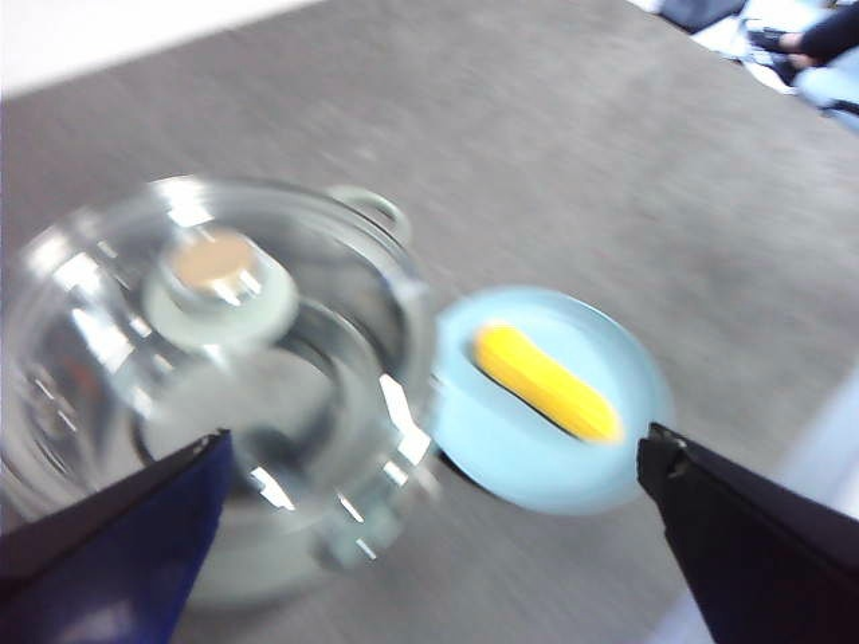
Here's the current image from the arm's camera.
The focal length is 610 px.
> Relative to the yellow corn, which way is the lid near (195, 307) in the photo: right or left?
left
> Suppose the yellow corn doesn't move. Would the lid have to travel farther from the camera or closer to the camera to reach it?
farther
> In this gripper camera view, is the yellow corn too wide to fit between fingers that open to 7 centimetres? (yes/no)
no
